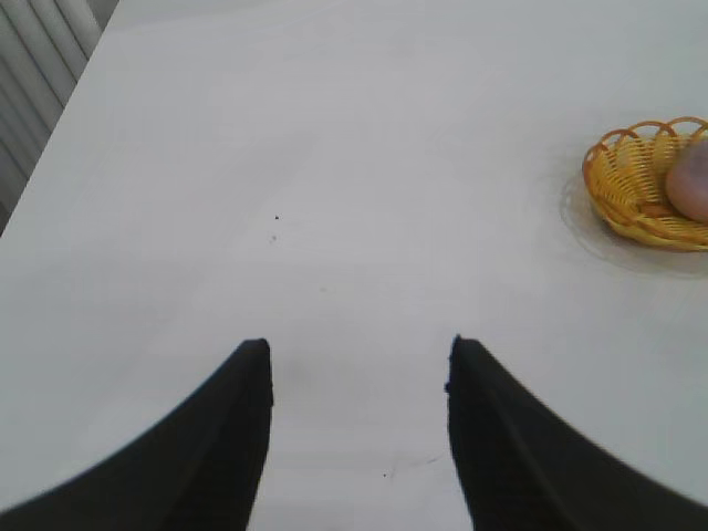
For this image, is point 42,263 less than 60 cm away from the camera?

yes

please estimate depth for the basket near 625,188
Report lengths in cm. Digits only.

44.1

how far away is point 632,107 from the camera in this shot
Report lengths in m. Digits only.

0.524

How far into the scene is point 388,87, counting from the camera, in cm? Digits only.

53.7

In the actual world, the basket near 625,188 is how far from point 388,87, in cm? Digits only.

22.7

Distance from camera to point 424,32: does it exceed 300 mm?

yes

